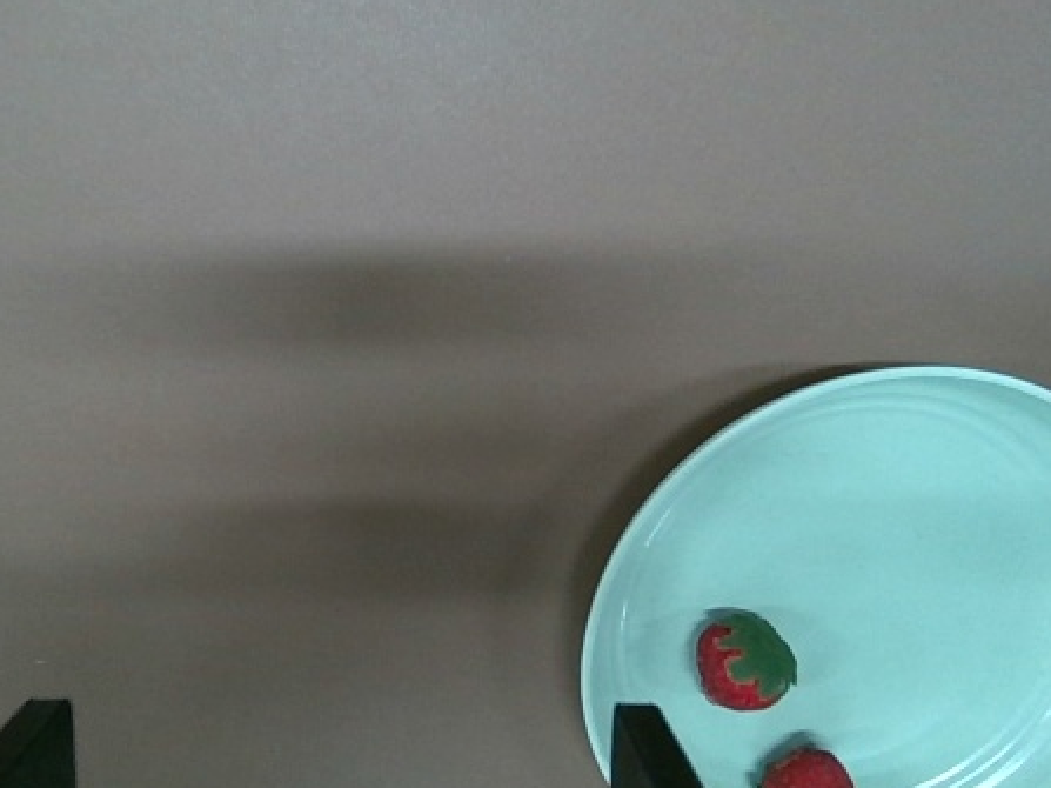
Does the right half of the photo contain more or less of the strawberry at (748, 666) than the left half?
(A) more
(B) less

(A)

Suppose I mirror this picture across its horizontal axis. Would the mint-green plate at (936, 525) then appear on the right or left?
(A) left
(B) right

(B)

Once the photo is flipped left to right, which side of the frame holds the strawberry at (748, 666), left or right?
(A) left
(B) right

(A)

